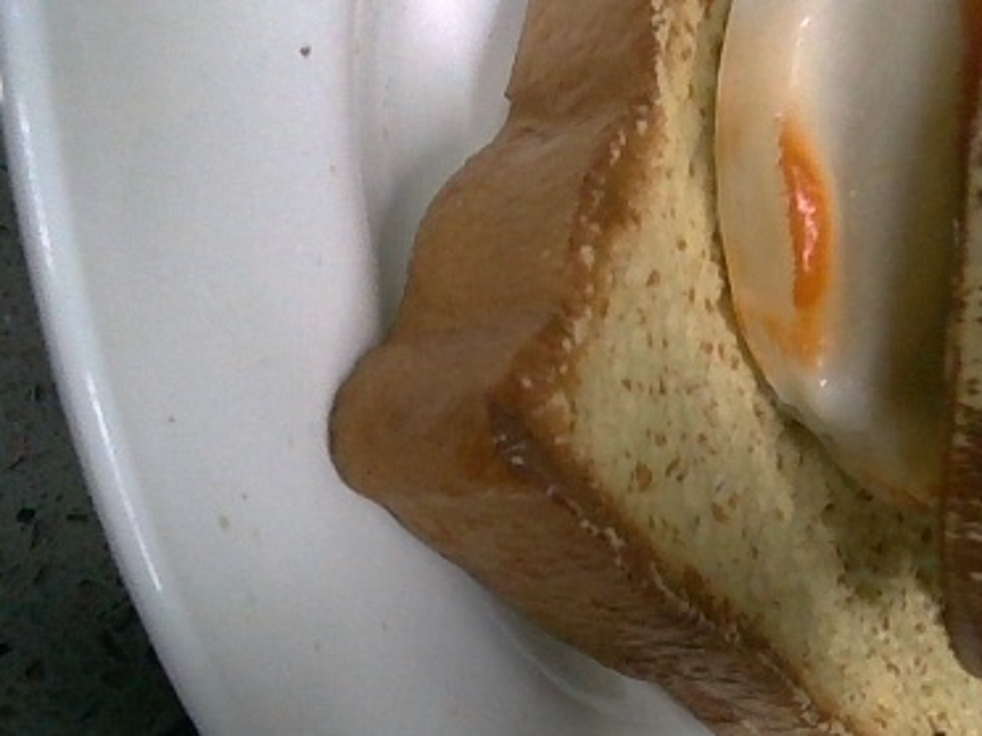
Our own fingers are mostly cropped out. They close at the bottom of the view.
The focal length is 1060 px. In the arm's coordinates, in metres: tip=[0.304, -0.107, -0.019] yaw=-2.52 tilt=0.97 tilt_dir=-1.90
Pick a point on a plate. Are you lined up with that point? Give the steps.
Plate: pixel (257, 48)
Where the gripper would land if it went straight down: (585, 703)
Error right in the image ≈ -0.044 m
Error up in the image ≈ 0.052 m
Image right, in the arm's axes = (cos(yaw), sin(yaw)) = (cos(-2.52), sin(-2.52)) = (-0.813, -0.582)
Image up, in the arm's axes = (-sin(yaw), cos(yaw)) = (0.582, -0.813)
Move = error right * image right + error up * image up = -0.044 * (-0.813, -0.582) + 0.052 * (0.582, -0.813) = (0.066, -0.017) m
Target = tip + move = (0.304, -0.107) + (0.066, -0.017) = (0.370, -0.124) m
Distance to move = sqrt(0.066^2 + (-0.017)^2) = 0.068 m
Lined up (within 0.02 m)? 0.068 >= 0.02, so no
